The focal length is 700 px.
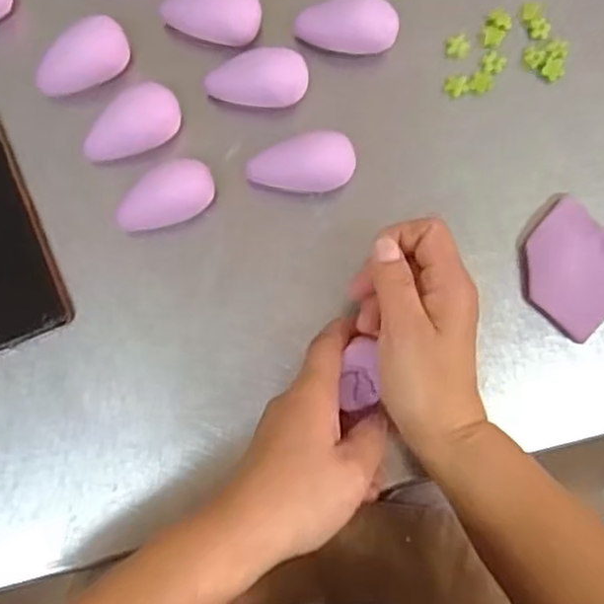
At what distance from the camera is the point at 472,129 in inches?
19.18

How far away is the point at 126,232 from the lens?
1.536ft

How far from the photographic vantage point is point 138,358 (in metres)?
0.461

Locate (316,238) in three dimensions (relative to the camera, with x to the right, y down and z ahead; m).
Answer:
(0.010, -0.043, 0.475)

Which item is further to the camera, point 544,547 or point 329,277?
point 329,277

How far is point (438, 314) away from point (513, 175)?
0.549 ft

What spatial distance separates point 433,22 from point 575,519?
347 mm

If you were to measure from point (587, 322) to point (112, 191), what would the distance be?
0.330 metres

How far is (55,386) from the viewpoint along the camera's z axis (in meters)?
0.459

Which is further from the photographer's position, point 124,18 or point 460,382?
point 124,18

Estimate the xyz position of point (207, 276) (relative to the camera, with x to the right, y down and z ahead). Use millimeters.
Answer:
(-62, -17, 468)

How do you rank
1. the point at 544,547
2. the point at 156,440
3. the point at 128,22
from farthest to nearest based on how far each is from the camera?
1. the point at 128,22
2. the point at 156,440
3. the point at 544,547

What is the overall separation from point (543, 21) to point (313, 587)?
0.438 meters

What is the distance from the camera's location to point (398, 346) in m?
0.363

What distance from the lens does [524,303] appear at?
462 millimetres

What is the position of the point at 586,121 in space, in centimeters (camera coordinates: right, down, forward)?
(19.7, -12.5, 48.6)

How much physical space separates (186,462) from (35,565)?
0.111 m

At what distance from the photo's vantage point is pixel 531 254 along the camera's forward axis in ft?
1.517

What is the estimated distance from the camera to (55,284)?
464mm

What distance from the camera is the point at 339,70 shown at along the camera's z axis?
502 mm

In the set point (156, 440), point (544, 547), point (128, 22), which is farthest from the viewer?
point (128, 22)

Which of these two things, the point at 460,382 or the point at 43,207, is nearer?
the point at 460,382

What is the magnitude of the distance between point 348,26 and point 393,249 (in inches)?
7.28
